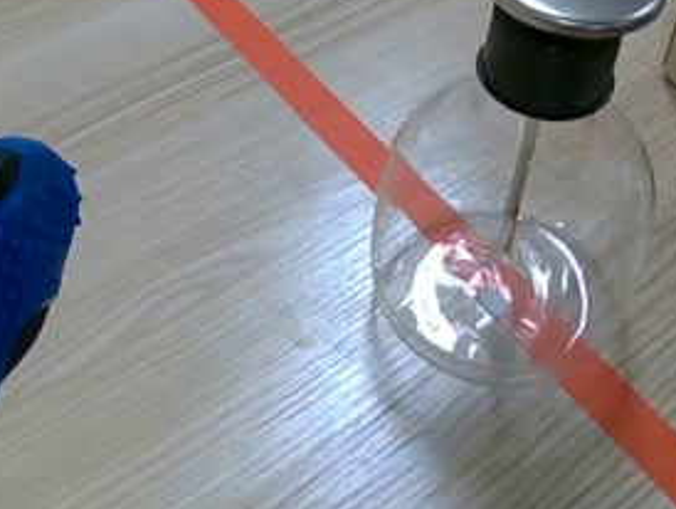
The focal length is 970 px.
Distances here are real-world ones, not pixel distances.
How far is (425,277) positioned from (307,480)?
0.077 metres

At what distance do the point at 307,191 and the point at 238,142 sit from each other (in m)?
0.040

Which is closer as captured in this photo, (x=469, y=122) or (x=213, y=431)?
(x=469, y=122)

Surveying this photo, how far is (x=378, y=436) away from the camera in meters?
0.337

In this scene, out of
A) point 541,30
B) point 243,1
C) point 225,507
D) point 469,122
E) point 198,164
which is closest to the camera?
point 541,30

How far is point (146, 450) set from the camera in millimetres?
335

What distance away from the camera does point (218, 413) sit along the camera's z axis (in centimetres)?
34.2

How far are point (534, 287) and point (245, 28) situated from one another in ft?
0.693

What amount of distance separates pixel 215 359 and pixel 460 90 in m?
0.131

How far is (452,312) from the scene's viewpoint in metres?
0.325

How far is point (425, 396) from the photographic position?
13.57 inches

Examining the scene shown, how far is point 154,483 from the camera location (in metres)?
0.329

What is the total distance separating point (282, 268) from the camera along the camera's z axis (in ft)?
1.231

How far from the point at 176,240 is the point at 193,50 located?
107 mm

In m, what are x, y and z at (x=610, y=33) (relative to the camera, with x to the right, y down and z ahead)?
(0.068, -0.055, 0.234)

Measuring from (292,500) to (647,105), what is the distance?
23.3 cm

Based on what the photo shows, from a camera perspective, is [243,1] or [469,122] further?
[243,1]

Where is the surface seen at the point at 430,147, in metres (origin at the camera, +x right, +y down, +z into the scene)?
(0.029, -0.034, 0.301)

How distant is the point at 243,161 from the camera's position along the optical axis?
0.405m

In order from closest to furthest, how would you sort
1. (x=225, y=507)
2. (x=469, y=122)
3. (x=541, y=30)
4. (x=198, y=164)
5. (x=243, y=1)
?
(x=541, y=30) → (x=469, y=122) → (x=225, y=507) → (x=198, y=164) → (x=243, y=1)

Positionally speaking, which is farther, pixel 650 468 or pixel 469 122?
pixel 650 468

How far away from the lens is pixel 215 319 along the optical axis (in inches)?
14.28

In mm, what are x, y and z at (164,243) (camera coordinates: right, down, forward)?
(-67, -5, 382)
